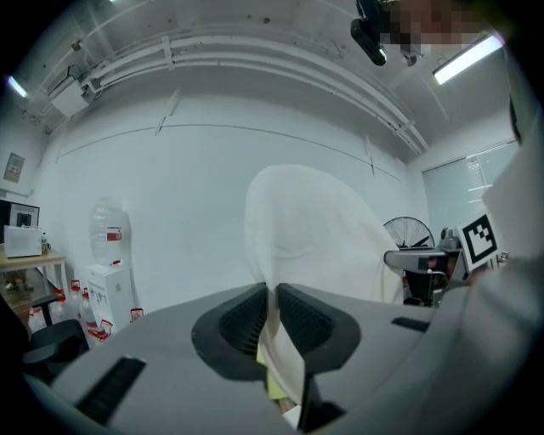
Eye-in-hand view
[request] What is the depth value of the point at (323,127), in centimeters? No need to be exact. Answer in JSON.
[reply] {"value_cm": 135}
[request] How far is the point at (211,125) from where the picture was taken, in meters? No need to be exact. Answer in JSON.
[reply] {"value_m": 1.04}
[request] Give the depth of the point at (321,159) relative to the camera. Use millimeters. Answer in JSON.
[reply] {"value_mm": 1258}
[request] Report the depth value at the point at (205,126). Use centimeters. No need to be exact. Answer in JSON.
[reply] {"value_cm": 102}
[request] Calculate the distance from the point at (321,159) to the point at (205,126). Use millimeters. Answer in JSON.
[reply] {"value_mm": 1245}
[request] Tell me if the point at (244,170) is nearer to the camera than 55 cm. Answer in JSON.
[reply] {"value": false}
